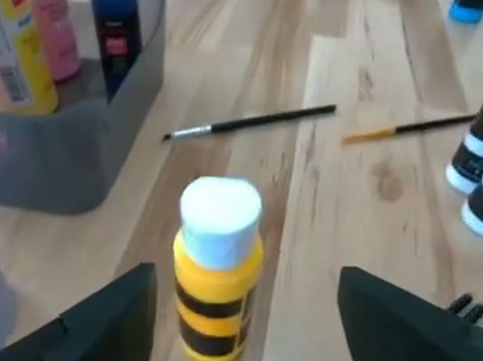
<question>how far do I still have to push forward to be even with the white cap seen at [222, 199]</question>
<answer>1.6 inches</answer>
<question>You're looking through the wrist camera. How would you move to aim straight at the white cap seen at [222, 199]?</question>
<answer>Left by 0.2 inches and up by 0.5 inches</answer>
